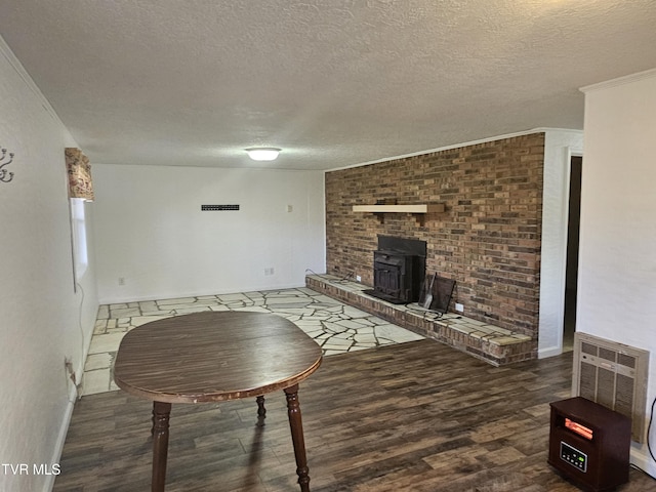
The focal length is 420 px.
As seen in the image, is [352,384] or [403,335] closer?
[352,384]

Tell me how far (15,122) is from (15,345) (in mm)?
1027

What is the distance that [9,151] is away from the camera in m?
1.80

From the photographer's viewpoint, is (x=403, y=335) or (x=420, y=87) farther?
(x=403, y=335)

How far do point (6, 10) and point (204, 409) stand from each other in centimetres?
258

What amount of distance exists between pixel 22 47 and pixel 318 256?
6164 mm

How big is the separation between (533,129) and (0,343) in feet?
13.0

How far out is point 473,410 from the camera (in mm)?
2990

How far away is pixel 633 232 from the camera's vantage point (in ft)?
7.49

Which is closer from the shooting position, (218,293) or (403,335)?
(403,335)

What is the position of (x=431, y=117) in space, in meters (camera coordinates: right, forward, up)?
(0.78, 3.19, 0.97)

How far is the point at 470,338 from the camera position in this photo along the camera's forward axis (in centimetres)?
400

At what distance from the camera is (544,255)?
3844 mm

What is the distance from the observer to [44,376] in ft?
7.31

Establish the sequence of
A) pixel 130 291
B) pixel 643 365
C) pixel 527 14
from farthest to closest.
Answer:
pixel 130 291
pixel 643 365
pixel 527 14

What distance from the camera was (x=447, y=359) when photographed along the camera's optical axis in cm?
398

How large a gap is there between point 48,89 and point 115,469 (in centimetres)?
218

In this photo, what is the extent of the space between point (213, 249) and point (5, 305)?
5.37 m

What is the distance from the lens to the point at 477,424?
9.17 ft

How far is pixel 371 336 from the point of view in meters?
4.68

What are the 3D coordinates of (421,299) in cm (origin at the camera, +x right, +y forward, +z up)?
(116, 521, -67)

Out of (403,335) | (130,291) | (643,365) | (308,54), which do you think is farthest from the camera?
(130,291)

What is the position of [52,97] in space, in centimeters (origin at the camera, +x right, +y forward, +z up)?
(-170, 260, 91)
